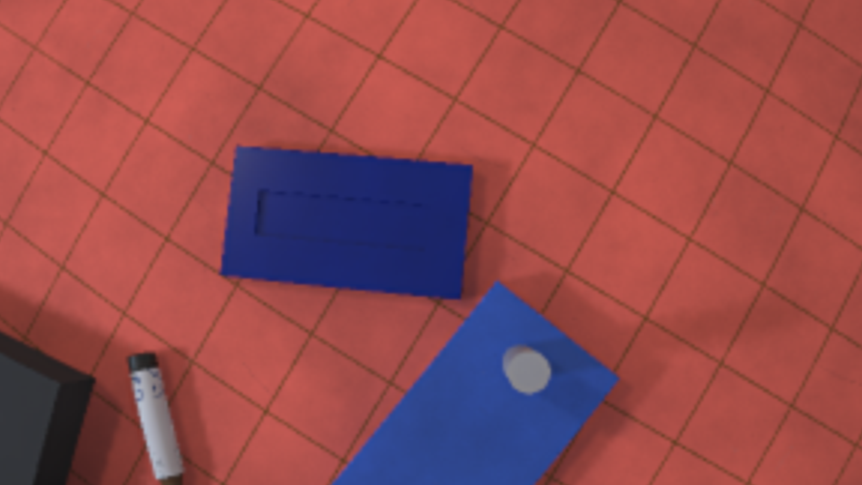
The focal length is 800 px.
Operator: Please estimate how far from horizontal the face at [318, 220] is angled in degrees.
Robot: 0°
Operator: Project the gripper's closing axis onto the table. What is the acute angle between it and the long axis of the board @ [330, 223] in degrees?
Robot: 4°
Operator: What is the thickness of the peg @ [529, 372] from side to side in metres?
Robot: 0.017 m
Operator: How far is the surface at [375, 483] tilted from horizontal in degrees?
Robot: 0°
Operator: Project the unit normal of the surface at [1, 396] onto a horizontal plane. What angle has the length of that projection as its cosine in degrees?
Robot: 90°
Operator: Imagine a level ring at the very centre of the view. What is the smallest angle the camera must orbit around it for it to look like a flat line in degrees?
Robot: 84°
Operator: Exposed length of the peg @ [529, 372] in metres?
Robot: 0.070 m
